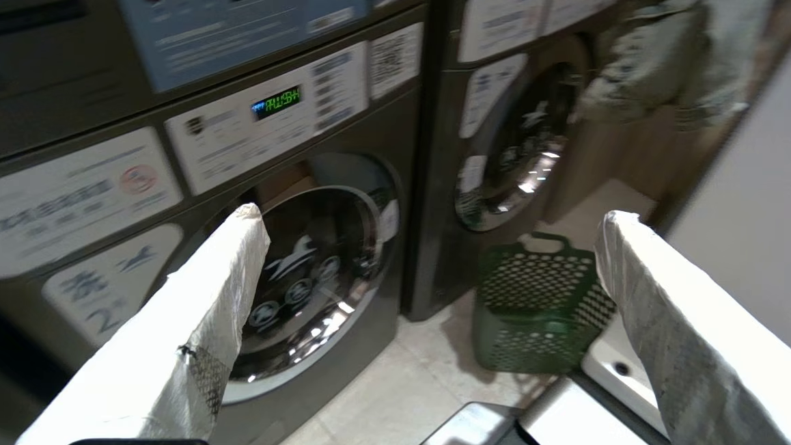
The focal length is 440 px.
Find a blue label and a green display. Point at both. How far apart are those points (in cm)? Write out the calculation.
Blue label: at (197, 36), depth ≈ 43.0 cm
Green display: at (279, 101), depth ≈ 54.7 cm
Gap in the image plane ≈ 5.8 cm
Depth gap = 54.7 - 43.0 = 11.7 cm
Straight-line distance = √(gap in the image plane² + depth gap²) = √(5.8² + 11.7²) = 13.1 cm
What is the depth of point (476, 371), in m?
1.368
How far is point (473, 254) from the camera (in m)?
1.348
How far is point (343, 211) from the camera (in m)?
0.807
